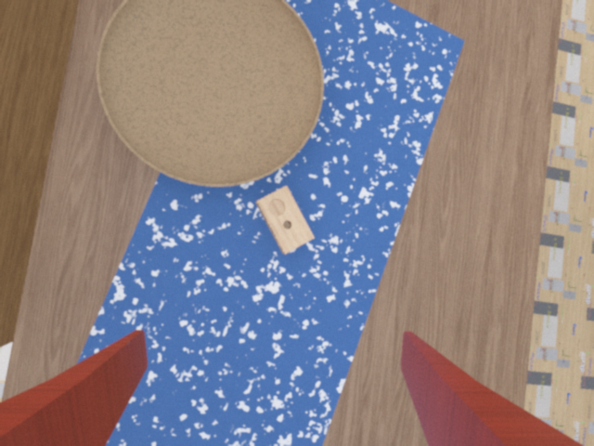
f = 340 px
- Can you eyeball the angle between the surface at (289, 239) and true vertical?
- 90 deg.
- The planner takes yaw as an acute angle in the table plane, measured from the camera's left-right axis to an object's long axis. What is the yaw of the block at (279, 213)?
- 62 deg.
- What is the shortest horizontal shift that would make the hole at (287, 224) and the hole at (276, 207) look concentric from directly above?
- 2.3 cm.
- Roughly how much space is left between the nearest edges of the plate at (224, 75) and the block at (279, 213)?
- 2.0 cm.
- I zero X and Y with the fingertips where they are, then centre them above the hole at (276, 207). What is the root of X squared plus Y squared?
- 8.5 cm.
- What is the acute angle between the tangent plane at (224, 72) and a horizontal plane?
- 0 deg.
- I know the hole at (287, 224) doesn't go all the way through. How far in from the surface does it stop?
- 1.8 cm.
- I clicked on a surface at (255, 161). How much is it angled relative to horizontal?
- 27 deg.
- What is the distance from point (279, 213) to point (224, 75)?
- 17.8 cm.
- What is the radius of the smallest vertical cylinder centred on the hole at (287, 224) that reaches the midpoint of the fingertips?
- 7.3 cm.
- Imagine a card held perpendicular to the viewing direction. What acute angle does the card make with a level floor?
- 10 deg.
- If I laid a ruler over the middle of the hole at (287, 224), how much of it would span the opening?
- 1.0 cm.
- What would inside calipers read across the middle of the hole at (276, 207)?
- 2.0 cm.
